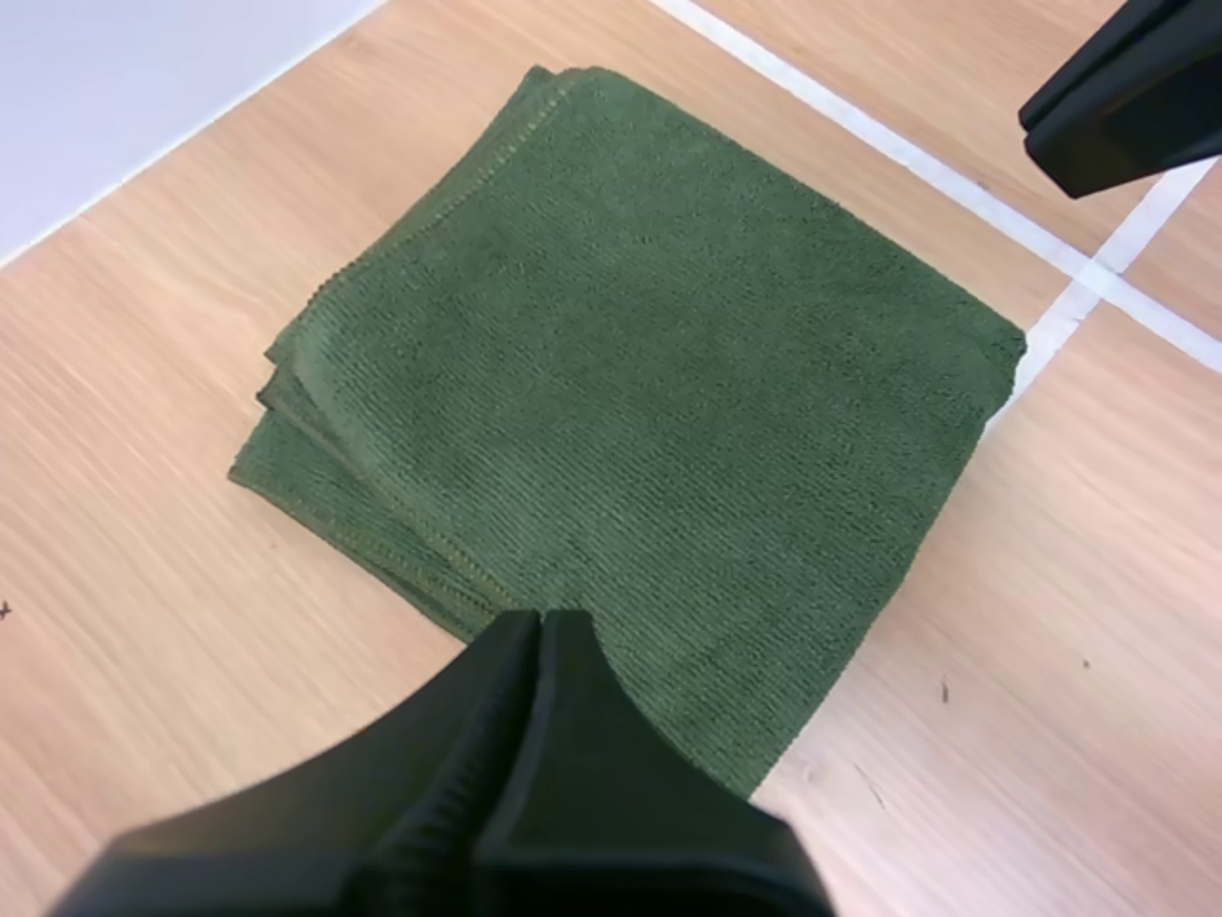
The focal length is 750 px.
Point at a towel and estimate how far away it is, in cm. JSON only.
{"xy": [632, 383], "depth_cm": 22.7}
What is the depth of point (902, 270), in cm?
23.9
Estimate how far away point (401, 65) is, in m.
0.31
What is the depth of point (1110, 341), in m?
0.26
